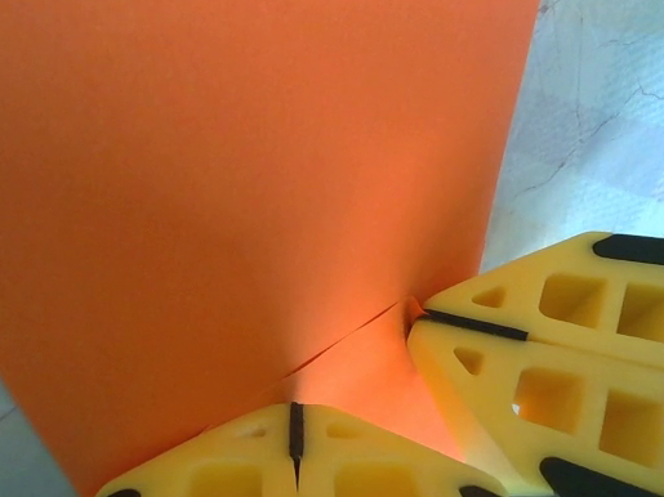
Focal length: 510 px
In the depth comparison of the spot at 457,146 and the sheet at pixel 212,150, the closer one is the sheet at pixel 212,150.
From where the picture was taken, the spot at 484,54 is about 88 millimeters away.
The spot at 580,56 appears at a camera distance of 117 millimeters.
Measured from the camera, the spot at 418,349 is 109 millimeters away.
The distance from the camera to the spot at 558,36 is 105 millimeters.
